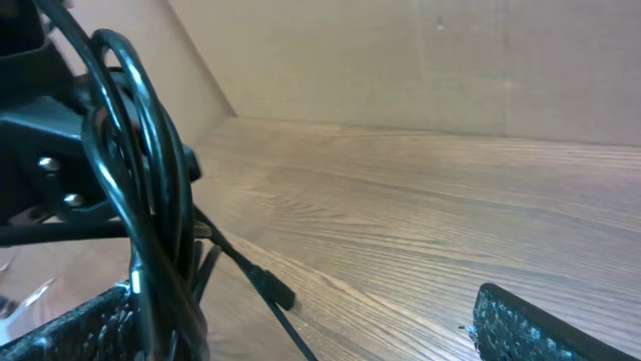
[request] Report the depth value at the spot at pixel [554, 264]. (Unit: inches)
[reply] It's about 16.7 in away.
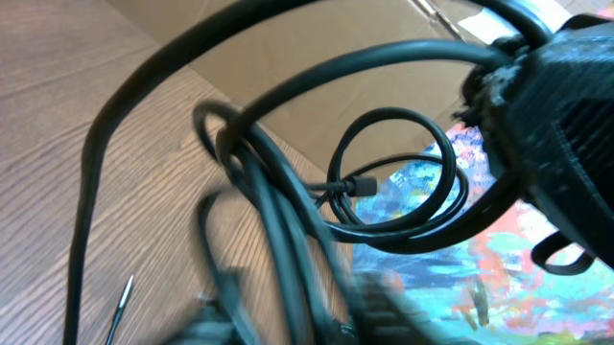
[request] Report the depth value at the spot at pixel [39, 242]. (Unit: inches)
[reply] It's about 13.6 in away.
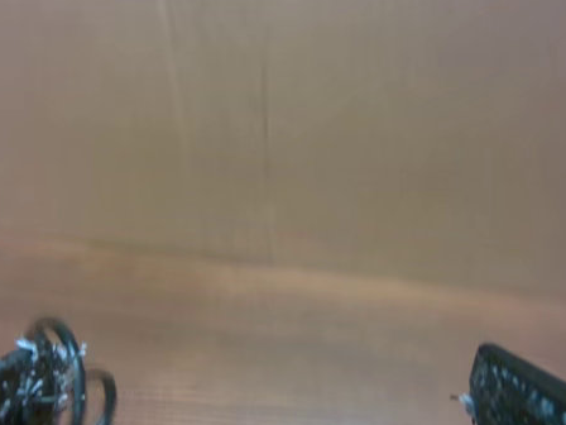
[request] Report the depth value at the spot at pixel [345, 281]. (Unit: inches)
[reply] It's about 27.8 in away.
